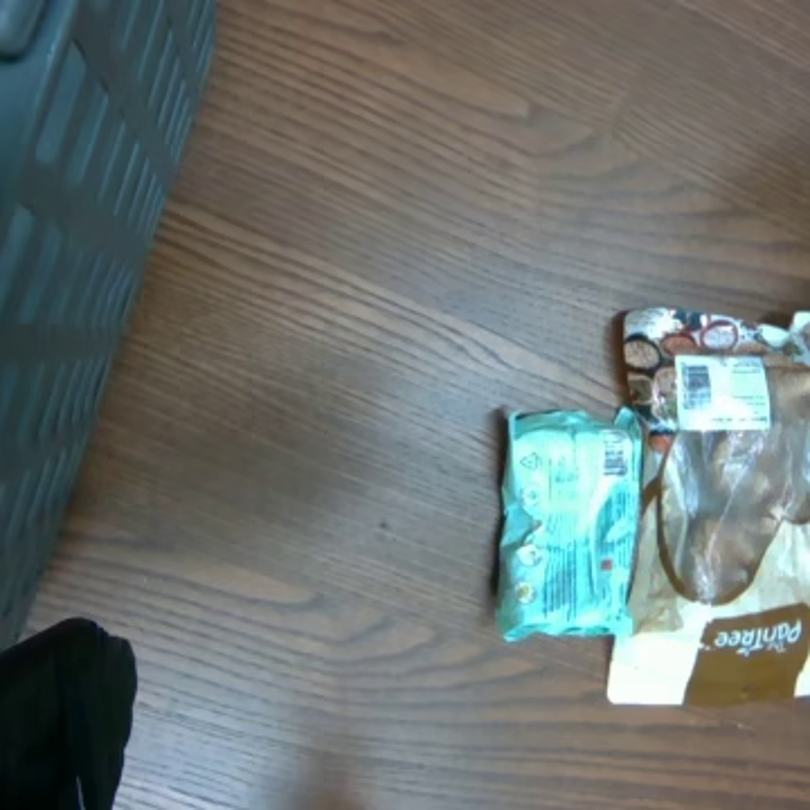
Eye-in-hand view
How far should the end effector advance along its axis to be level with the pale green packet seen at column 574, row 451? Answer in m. 0.262 metres
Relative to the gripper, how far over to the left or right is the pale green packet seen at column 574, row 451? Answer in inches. right 2.1 inches
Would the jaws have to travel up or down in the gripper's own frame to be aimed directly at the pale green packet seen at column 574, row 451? down
